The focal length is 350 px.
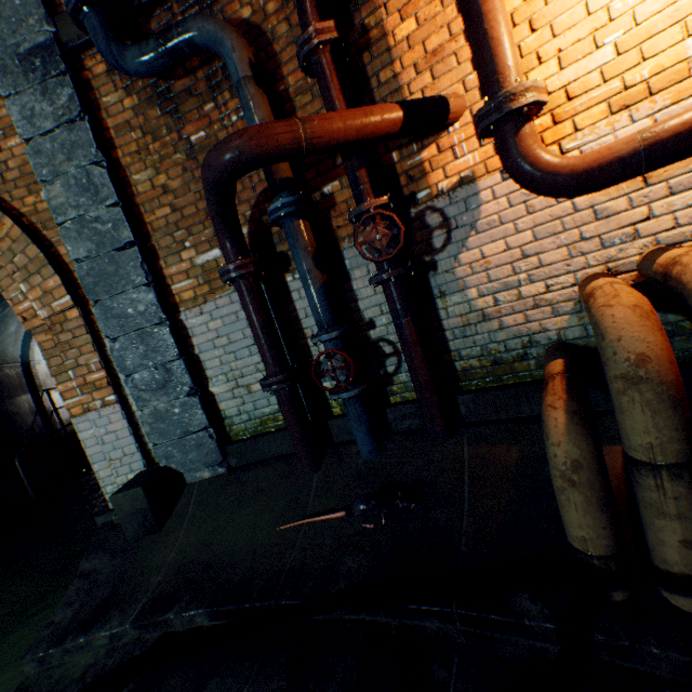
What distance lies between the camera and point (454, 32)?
2307 mm

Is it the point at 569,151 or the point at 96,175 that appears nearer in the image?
the point at 569,151

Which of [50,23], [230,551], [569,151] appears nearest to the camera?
[569,151]

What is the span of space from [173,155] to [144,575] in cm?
369

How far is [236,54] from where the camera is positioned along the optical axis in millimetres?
2586

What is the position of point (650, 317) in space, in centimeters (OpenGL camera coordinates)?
(118, 11, -134)

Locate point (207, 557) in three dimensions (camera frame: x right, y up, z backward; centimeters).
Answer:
(-111, -169, -276)

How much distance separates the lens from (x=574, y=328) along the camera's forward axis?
7.91 feet

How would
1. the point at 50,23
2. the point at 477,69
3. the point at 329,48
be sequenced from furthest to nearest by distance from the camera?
1. the point at 50,23
2. the point at 329,48
3. the point at 477,69

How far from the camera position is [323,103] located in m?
2.53

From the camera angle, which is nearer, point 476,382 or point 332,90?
point 332,90

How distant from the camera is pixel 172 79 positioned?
3.13 m

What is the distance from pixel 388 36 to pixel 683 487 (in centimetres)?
315

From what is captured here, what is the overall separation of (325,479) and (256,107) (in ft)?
10.0

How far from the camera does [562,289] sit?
2.38 m

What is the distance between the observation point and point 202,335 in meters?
3.53

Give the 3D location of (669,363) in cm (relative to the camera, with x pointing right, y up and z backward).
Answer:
(117, -6, -125)

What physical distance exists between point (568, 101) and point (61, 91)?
13.5ft

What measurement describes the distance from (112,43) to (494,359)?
391 centimetres

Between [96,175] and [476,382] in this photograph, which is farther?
[96,175]

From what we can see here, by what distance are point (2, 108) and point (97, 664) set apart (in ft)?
15.7

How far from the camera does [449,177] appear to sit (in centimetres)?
254

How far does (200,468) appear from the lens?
3.55 meters
